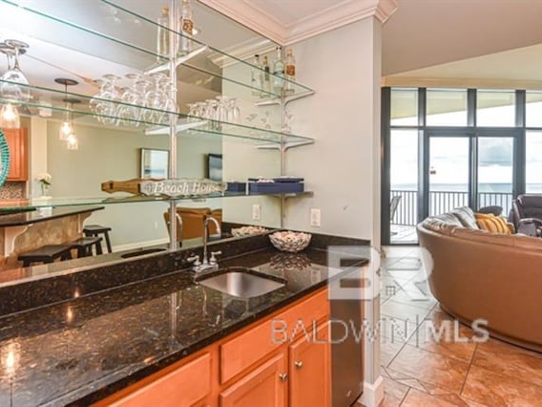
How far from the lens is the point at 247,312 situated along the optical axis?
1192 millimetres

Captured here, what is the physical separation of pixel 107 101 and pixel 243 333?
113 centimetres

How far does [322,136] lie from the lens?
2.21 m

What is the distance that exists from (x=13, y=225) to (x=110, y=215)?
14.9 inches

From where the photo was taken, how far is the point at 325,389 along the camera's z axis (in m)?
1.63

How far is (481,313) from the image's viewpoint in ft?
9.16

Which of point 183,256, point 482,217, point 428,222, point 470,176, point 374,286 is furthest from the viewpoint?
point 470,176

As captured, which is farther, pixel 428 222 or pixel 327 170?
pixel 428 222

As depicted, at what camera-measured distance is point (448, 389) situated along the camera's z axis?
215 cm

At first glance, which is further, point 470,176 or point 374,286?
point 470,176

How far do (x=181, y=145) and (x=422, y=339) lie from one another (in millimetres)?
2530

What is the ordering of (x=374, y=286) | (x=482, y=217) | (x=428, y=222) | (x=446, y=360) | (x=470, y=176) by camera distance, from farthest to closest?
(x=470, y=176) → (x=482, y=217) → (x=428, y=222) → (x=446, y=360) → (x=374, y=286)

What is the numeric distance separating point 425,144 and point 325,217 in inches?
201

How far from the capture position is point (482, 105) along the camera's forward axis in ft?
21.6

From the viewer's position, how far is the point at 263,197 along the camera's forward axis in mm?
2486

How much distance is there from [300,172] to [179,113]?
968mm

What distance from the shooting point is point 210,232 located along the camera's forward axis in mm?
2063

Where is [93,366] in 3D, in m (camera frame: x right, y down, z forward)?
(-0.46, 0.42, 0.83)

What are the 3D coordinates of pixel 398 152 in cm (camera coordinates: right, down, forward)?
(253, -101, 650)

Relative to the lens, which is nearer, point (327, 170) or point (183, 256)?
point (183, 256)

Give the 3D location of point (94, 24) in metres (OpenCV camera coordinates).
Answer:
(-0.98, -0.99, 1.79)

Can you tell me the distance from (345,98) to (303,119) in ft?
1.13

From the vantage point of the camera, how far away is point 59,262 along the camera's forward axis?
4.56 ft
